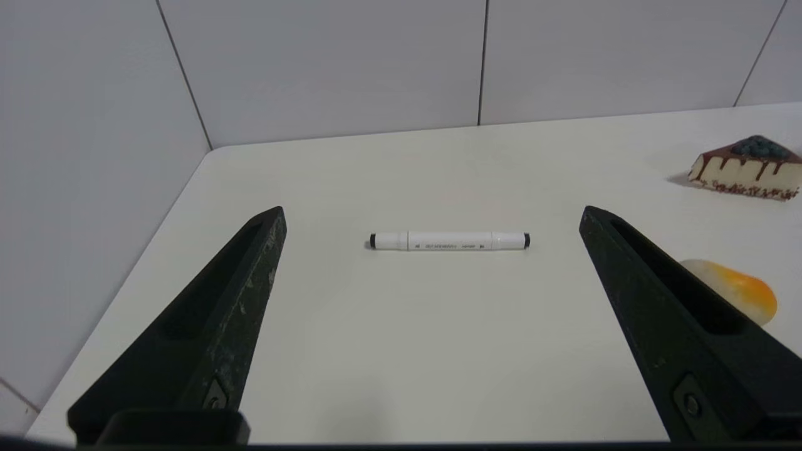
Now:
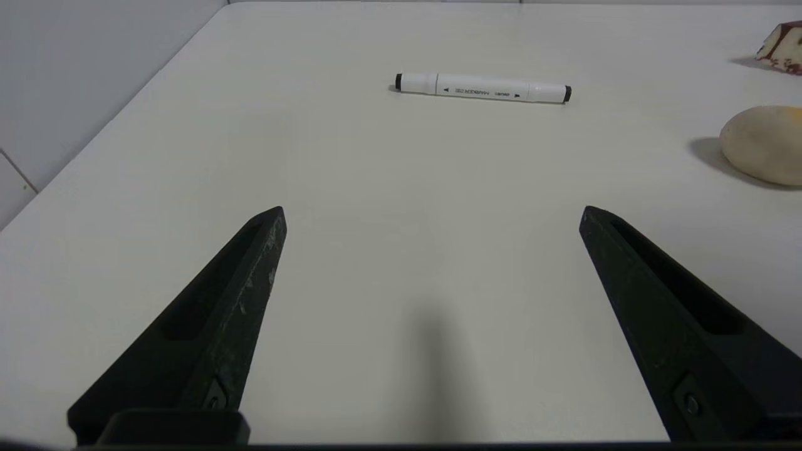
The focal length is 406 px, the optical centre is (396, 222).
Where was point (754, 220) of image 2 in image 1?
hidden
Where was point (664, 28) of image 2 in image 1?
[608, 145]
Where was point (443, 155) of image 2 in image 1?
[419, 324]
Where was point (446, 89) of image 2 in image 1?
[417, 245]
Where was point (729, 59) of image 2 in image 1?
[664, 177]
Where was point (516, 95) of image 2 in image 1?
[481, 246]
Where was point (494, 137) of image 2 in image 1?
[464, 297]
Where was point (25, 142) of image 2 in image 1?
[28, 366]
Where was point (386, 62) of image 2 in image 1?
[361, 213]
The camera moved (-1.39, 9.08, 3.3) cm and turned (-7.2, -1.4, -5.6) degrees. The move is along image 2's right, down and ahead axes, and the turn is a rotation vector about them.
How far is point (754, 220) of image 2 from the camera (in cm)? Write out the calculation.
In image 1: hidden, so can't triangulate
Depth ≈ 24.8 cm
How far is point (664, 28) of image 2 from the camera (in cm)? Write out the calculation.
In image 1: (608, 145)
Lens distortion: small
Without the rotation = (608, 145) rotated by (7.2, 1.4, 5.6) degrees = (637, 112)
Shift in y = 112 − 28 = 84 px
Pixels from centre = 112 − 222 = -110 px
Depth = (focal length × move down − pixels from centre × move ahead) / shift = (406 × 9.08 − (-110) × 3.3) / 84 = (3686.48 − (-363)) / 84 = 4049.48 / 84 = 48.2 cm
